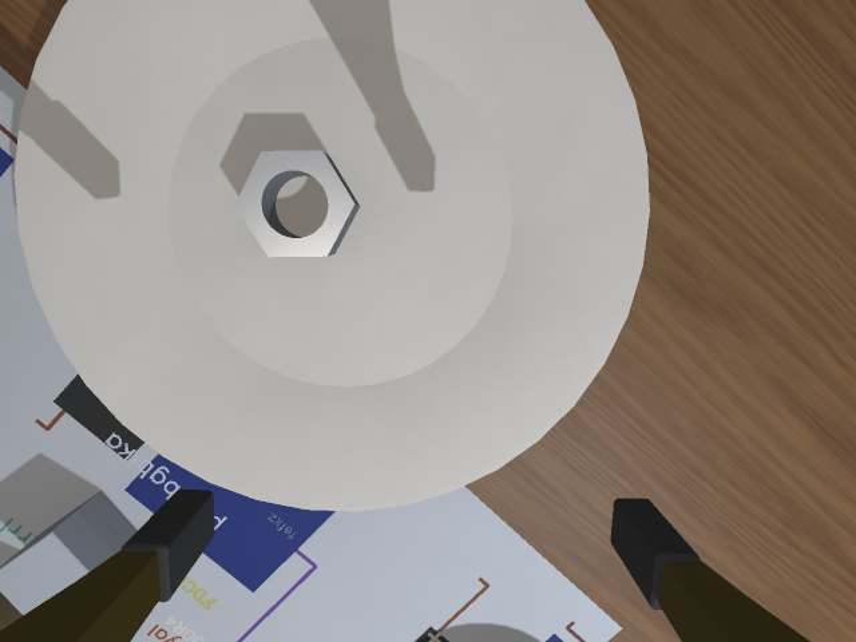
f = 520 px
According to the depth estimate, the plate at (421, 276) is 220 mm from the camera.
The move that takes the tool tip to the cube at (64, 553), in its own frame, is 138 mm left, 59 mm down and 79 mm forward.
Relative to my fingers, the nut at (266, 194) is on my left.
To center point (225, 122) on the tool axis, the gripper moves 76 mm left and 109 mm up.
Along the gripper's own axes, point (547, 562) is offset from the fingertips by 62 mm right, 89 mm down and 117 mm forward.
